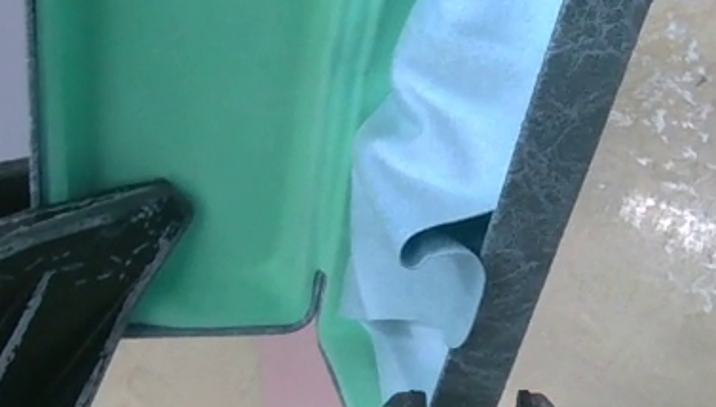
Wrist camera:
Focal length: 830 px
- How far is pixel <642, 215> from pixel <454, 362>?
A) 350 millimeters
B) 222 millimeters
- B)
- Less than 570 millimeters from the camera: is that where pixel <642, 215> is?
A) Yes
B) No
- A)
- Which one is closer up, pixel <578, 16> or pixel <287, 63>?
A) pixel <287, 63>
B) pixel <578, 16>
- B)
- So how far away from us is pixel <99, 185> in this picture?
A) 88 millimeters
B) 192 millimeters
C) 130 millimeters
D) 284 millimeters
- B)
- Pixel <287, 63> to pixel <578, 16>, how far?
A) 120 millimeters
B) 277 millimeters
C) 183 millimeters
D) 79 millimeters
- D)
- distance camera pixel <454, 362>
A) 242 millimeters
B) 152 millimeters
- B)
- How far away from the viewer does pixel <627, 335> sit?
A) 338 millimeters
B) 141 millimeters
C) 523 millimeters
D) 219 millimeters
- A)
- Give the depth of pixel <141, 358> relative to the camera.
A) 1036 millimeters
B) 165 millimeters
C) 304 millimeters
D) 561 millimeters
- D)
